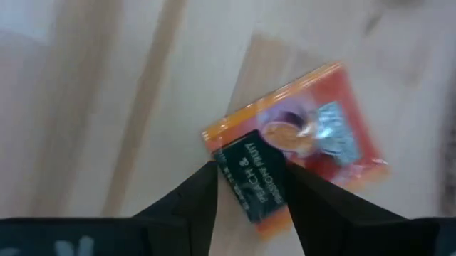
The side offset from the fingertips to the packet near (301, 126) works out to 3 centimetres right.
